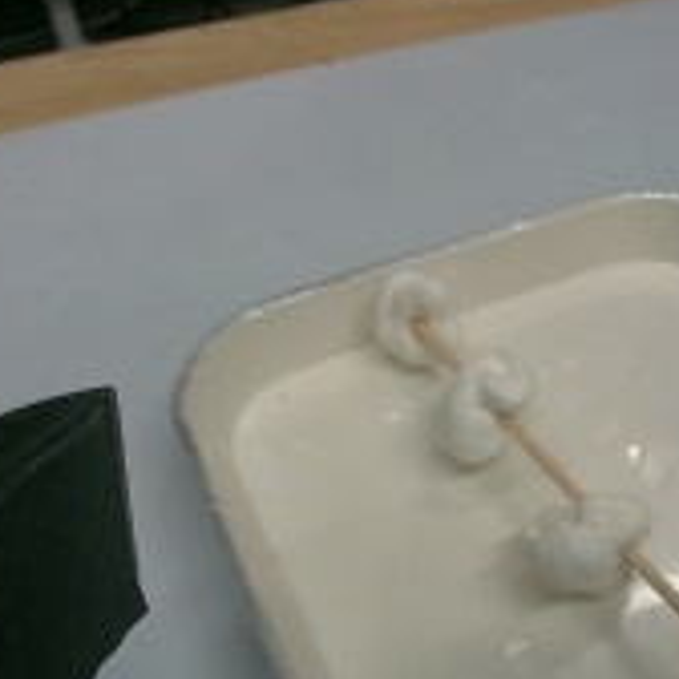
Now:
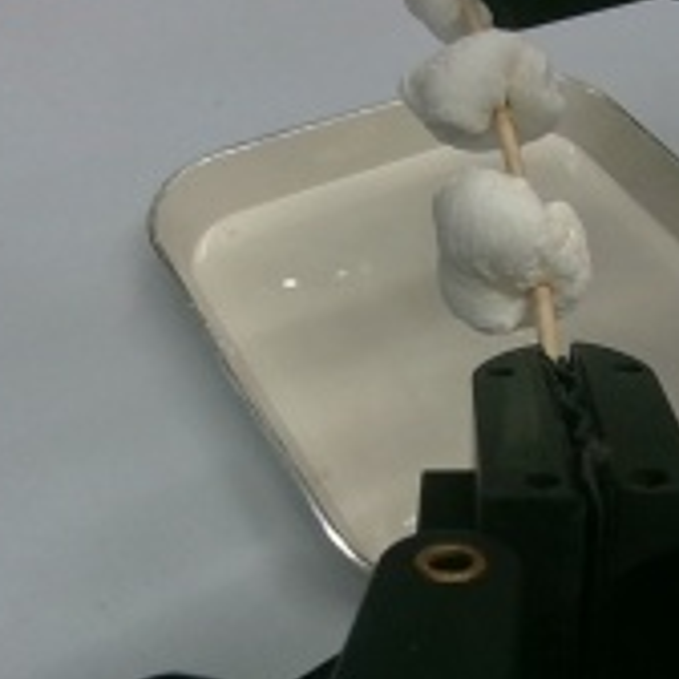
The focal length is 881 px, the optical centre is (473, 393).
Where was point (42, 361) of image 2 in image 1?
hidden
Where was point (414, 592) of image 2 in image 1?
on the gripper
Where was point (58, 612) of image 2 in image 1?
out of view
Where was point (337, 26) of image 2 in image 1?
[429, 146]
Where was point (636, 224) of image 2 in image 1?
out of view
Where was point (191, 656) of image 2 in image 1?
out of view
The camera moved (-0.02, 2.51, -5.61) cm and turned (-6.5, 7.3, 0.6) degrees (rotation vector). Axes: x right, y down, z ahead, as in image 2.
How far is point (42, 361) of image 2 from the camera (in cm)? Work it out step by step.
Match in image 1: hidden, so can't triangulate
Estimated depth: about 22.2 cm
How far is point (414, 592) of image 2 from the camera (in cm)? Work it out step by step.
Match in image 1: it moves with the camera, so can't triangulate
Estimated depth: about 7.0 cm
